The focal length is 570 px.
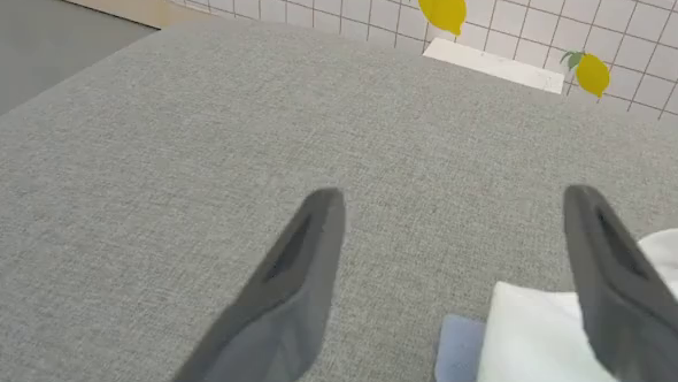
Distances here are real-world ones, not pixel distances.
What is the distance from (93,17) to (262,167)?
3.315ft

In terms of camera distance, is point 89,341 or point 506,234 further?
point 506,234

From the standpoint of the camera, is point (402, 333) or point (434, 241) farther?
point (434, 241)

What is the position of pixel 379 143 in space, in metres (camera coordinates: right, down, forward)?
(0.022, -0.026, 0.293)

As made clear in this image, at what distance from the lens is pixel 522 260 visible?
230mm

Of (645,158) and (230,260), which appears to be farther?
(645,158)

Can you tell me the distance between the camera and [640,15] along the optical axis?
72.8 centimetres

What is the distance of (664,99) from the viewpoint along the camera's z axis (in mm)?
782

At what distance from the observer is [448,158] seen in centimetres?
28.5

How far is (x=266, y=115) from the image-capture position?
0.311 m

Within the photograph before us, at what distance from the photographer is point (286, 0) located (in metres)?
0.949

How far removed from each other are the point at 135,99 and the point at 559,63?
0.683m

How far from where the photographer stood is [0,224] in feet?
0.816

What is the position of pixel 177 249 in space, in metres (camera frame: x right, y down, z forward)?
(-0.062, 0.022, 0.236)

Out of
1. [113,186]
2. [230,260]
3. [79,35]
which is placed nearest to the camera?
[230,260]

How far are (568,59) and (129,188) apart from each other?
2.387 ft

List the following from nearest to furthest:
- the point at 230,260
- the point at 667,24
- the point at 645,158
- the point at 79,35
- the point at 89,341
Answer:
the point at 89,341, the point at 230,260, the point at 645,158, the point at 667,24, the point at 79,35

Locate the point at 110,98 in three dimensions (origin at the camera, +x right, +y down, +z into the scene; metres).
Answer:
(-0.123, -0.052, 0.328)

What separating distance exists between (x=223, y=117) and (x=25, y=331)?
141 millimetres

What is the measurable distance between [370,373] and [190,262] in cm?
8.4

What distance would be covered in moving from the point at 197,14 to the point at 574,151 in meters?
0.892

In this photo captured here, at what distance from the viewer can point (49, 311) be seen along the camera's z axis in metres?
0.213

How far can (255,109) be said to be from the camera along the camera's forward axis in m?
0.316
